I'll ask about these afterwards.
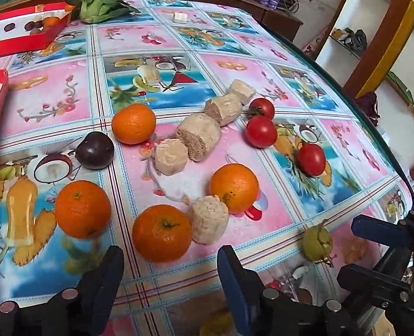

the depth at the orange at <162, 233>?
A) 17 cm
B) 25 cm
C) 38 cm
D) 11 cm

D) 11 cm

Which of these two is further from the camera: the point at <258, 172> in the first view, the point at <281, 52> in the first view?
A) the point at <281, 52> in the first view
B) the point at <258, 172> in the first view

A) the point at <281, 52> in the first view

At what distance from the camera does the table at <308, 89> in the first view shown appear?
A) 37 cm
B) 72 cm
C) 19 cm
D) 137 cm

A) 37 cm

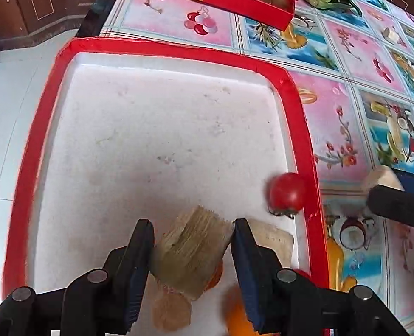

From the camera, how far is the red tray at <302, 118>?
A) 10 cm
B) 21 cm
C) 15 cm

B) 21 cm

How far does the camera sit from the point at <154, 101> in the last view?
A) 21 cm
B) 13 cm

A) 21 cm

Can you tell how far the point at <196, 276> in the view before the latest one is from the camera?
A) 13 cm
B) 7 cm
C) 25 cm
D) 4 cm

A) 13 cm

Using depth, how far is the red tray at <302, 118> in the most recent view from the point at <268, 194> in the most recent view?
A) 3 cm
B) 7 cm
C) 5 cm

B) 7 cm

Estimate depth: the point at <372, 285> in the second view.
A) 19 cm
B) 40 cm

A) 19 cm

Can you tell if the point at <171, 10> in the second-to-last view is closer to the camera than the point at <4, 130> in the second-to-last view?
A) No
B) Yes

A) No

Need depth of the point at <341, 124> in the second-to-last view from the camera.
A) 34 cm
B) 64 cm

A) 34 cm

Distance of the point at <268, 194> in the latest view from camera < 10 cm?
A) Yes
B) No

B) No

